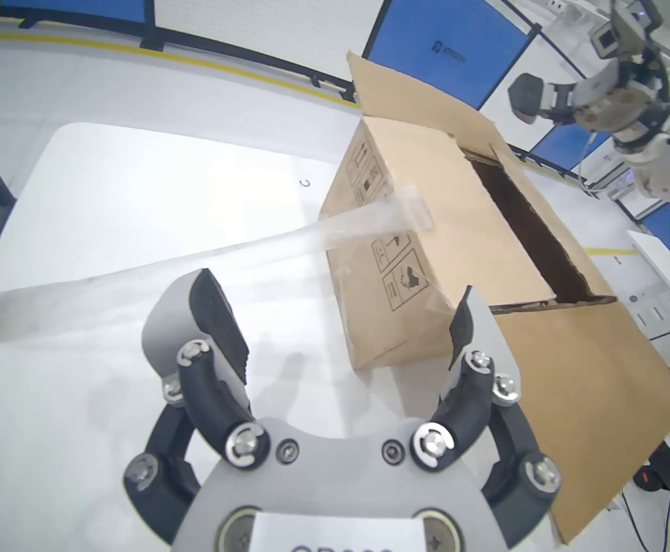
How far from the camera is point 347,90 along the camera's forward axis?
2212 millimetres

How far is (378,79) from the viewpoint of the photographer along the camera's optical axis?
30.0 centimetres

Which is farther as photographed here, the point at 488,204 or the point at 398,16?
the point at 398,16

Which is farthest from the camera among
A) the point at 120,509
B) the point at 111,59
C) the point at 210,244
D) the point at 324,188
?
the point at 111,59

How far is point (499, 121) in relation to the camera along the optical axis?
2.901 m

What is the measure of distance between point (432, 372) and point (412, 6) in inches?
106.25

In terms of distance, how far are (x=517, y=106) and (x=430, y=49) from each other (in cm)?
262.0

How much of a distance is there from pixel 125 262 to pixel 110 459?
0.181m

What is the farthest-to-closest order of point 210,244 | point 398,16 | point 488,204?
point 398,16
point 210,244
point 488,204

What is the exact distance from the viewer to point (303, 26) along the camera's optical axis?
1.741 m

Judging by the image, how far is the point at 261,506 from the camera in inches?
1.97

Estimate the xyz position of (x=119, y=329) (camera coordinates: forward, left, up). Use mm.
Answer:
(220, 204, -49)

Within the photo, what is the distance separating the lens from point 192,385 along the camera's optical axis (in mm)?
70

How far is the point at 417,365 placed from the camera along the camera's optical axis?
319 millimetres

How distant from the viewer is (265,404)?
23.5 cm

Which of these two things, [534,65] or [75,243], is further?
[534,65]

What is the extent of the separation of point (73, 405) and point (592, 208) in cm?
554.0

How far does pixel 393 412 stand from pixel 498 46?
3299 mm

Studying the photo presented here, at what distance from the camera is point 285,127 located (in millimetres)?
1644

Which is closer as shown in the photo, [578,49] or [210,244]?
[210,244]

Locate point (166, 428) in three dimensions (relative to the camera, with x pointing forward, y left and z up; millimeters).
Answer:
(72, 53, -46)

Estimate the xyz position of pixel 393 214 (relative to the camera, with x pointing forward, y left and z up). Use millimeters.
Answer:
(196, -42, 49)

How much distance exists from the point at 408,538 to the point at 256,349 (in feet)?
0.781
